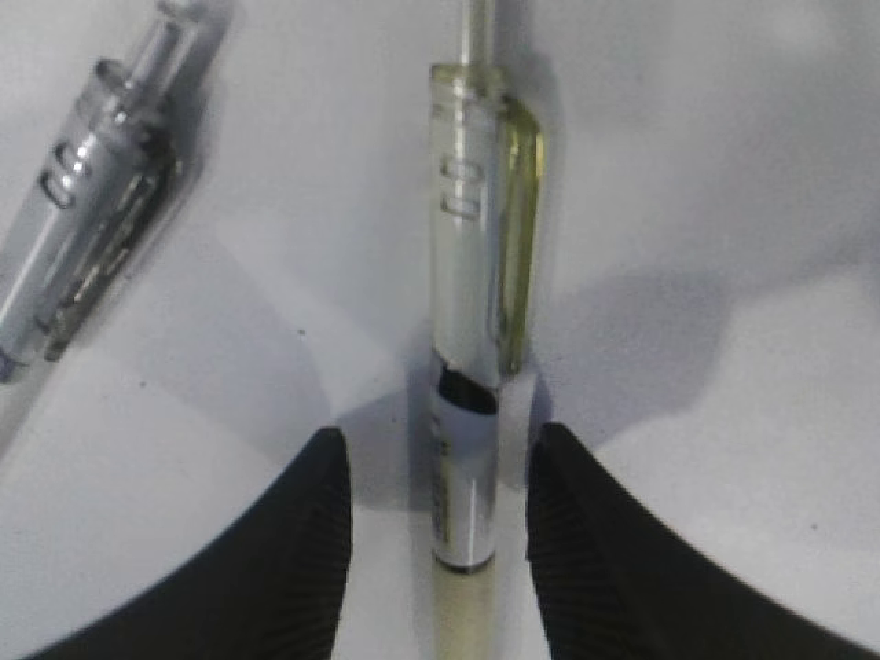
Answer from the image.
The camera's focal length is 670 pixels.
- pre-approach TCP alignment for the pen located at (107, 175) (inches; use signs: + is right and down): (-2, -2)
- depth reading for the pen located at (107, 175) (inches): 4
